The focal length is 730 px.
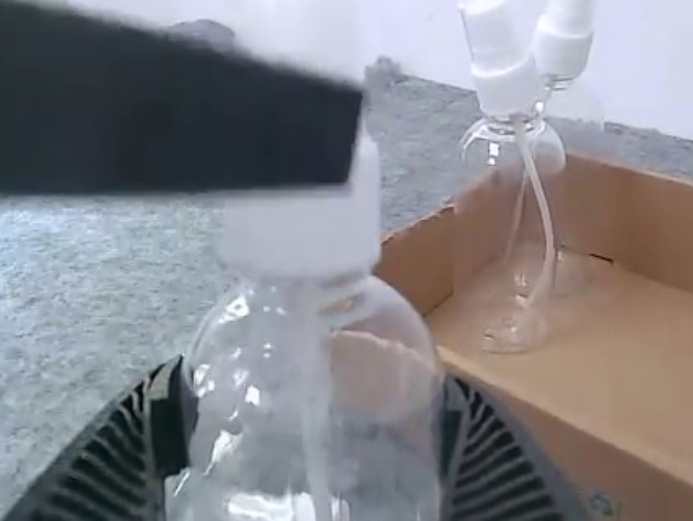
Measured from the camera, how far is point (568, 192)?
34.8 centimetres

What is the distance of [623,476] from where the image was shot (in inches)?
8.18

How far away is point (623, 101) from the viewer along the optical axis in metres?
0.478

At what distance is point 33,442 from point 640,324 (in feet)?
0.846

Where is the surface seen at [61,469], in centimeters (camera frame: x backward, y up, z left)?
(-9.5, -2.7, 3.6)

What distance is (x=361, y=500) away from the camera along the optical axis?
4.46 inches

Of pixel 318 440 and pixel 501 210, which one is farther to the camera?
pixel 501 210

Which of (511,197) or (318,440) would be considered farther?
(511,197)

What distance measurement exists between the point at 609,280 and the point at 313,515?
267 millimetres

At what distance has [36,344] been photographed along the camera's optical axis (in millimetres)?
346

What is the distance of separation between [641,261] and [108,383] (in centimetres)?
24.7

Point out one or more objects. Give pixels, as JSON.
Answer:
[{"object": "clear bottle", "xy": [305, 383]}]

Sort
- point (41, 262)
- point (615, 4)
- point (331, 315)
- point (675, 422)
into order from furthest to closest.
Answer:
1. point (615, 4)
2. point (41, 262)
3. point (675, 422)
4. point (331, 315)

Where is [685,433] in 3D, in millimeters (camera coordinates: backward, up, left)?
(-273, -64, -125)

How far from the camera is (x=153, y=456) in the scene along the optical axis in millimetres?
104

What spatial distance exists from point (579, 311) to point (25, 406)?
24.5cm

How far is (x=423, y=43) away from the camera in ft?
1.842

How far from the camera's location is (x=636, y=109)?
1.558ft
